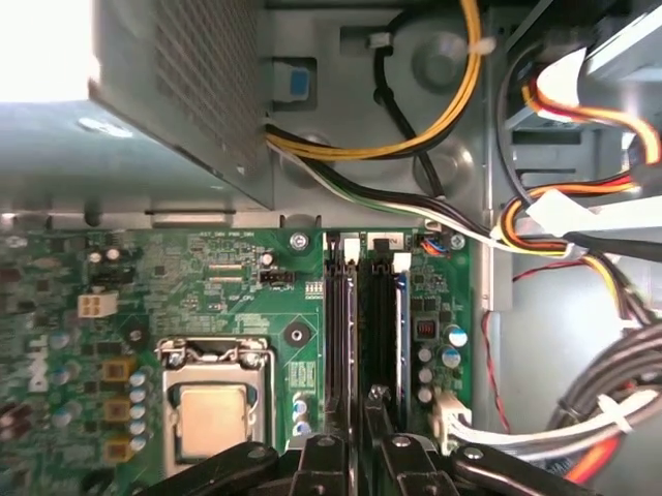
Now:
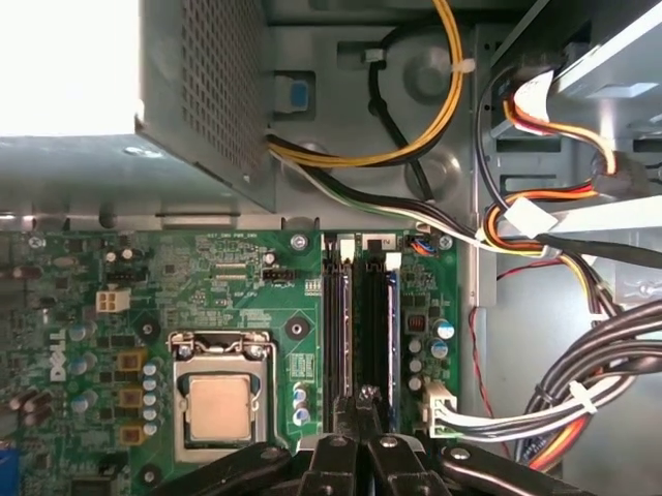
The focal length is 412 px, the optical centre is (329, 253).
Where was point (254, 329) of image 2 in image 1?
[251, 335]
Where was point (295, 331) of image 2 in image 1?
[295, 337]
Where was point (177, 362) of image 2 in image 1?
[167, 371]
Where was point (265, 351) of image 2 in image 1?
[262, 360]
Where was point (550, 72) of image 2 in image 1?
[582, 50]
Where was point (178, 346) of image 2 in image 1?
[168, 354]
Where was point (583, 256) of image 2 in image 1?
[610, 257]
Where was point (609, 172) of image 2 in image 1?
[649, 161]
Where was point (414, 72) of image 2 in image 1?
[423, 59]
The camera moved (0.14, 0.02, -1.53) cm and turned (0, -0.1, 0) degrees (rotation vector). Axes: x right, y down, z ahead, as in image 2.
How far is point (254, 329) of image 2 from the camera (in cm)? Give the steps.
Same point in image 1: (251, 335)
Lens distortion: small
Without the rotation = (251, 335) rotated by (0, 0.1, 0) degrees = (252, 335)
Shift in y = 335 - 329 = 6 px, too small to triangulate
Depth ≈ 20.5 cm
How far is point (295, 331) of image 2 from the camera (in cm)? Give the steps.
Same point in image 1: (295, 337)
Lens distortion: small
Without the rotation = (295, 337) rotated by (0, 0.1, 0) degrees = (296, 337)
Shift in y = 337 - 331 = 6 px, too small to triangulate
Depth ≈ 20.5 cm
